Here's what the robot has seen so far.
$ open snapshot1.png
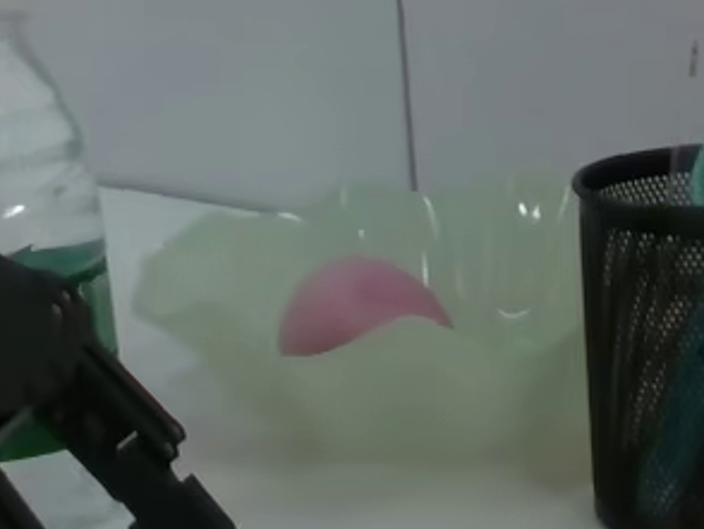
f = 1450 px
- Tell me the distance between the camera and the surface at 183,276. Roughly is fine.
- 56 centimeters
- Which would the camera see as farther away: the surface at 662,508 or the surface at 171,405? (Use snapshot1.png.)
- the surface at 171,405
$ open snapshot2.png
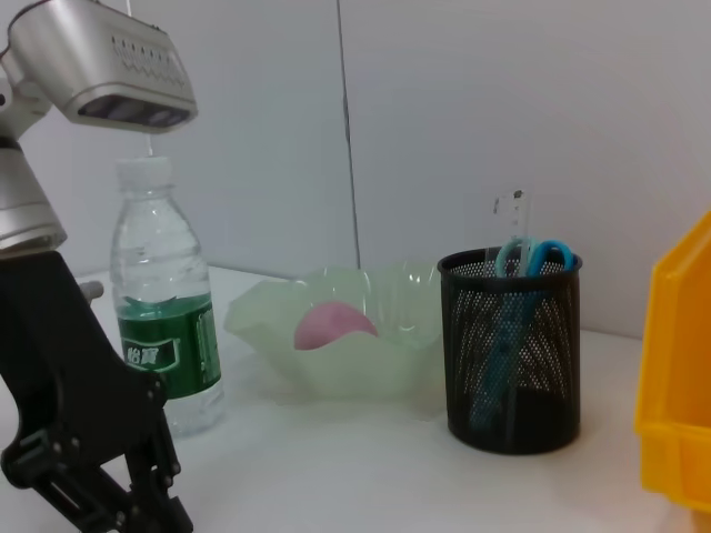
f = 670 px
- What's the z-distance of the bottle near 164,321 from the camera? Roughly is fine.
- 41 centimeters
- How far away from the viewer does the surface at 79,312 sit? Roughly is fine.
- 27 centimeters
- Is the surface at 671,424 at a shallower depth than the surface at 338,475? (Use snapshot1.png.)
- yes
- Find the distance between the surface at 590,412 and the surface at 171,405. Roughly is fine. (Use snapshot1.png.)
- 19 centimeters
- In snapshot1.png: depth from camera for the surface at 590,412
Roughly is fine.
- 44 centimeters
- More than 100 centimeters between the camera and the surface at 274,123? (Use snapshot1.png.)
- no
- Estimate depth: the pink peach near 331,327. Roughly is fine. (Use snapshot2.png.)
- 49 centimeters
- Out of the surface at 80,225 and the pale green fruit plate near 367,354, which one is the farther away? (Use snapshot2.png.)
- the surface at 80,225
